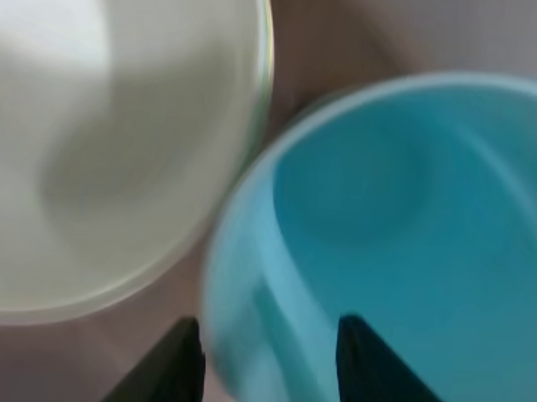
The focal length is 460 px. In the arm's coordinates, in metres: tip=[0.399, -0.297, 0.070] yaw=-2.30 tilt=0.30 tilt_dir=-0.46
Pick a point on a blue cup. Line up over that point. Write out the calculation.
Blue cup: pixel (450, 211)
Where the gripper would land: (289, 235)
Offset right in the image ≈ 0.050 m
Offset up in the image ≈ 0.018 m
Image right, in the arm's axes = (cos(yaw), sin(yaw)) = (cos(-2.30), sin(-2.30)) = (-0.666, -0.746)
Image up, in the arm's axes = (-sin(yaw), cos(yaw)) = (0.746, -0.666)
Move = offset right * image right + offset up * image up = 0.050 * (-0.666, -0.746) + 0.018 * (0.746, -0.666) = (-0.020, -0.049) m
Target = tip + move = (0.399, -0.297) + (-0.020, -0.049) = (0.379, -0.346) m
Distance to move = sqrt((-0.020)^2 + (-0.049)^2) = 0.053 m
Lined up before the move (within 0.02 m)? 0.053 >= 0.02, so no
